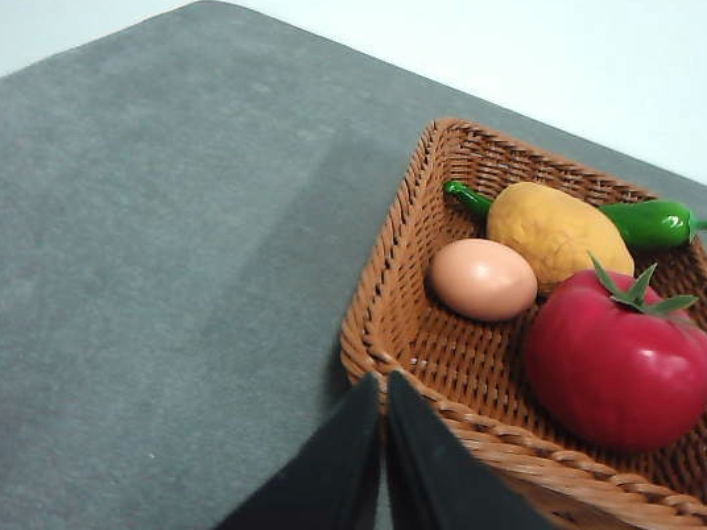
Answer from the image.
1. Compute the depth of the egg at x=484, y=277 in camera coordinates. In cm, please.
31.1
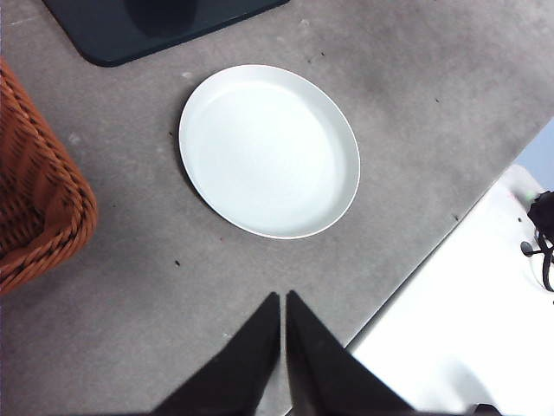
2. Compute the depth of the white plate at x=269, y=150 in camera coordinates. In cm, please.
39.9
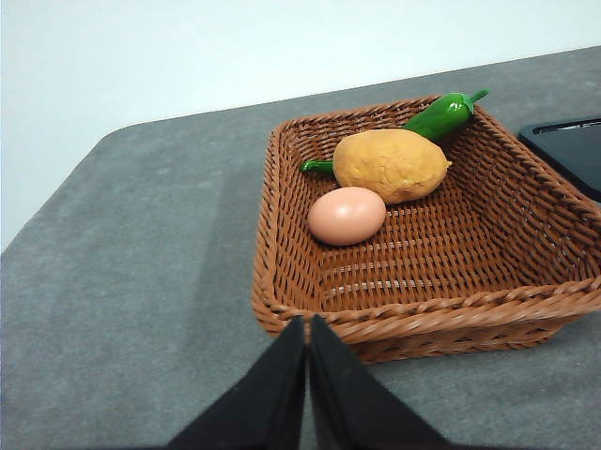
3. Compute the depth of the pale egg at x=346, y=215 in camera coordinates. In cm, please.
31.0
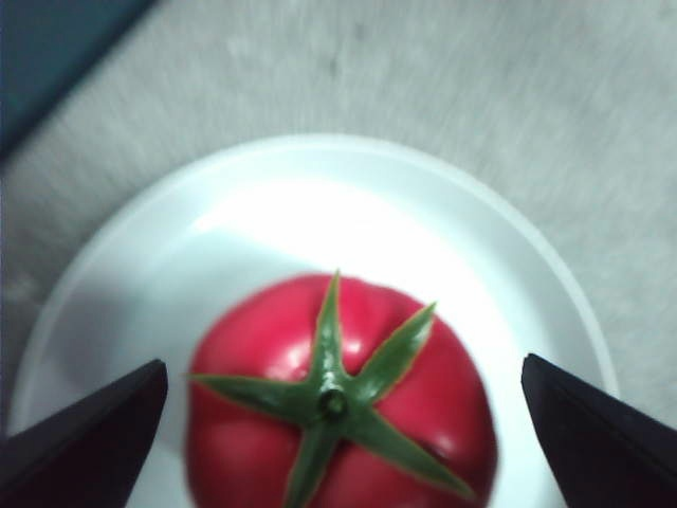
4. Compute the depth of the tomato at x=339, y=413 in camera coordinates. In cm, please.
9.9
